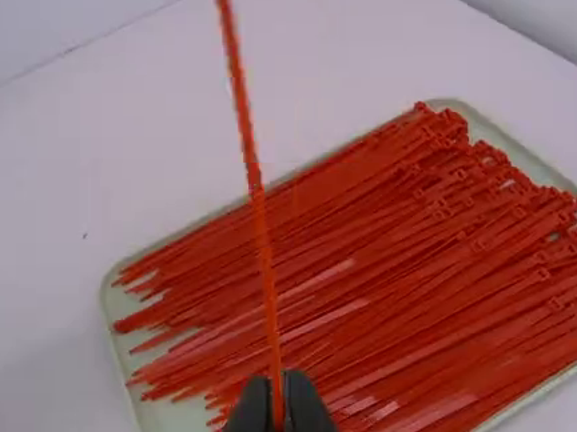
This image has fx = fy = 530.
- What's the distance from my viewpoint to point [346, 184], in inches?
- It's roughly 18.1 inches from the lens.
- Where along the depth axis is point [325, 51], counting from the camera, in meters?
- Around 0.600 meters.
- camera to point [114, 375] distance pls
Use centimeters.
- The camera is 39.5 centimeters from point [114, 375].
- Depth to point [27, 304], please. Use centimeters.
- 45.2 centimeters, roughly.
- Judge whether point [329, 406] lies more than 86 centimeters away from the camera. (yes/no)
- no
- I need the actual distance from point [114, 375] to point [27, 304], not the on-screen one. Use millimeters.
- Roughly 120 millimeters in a straight line.
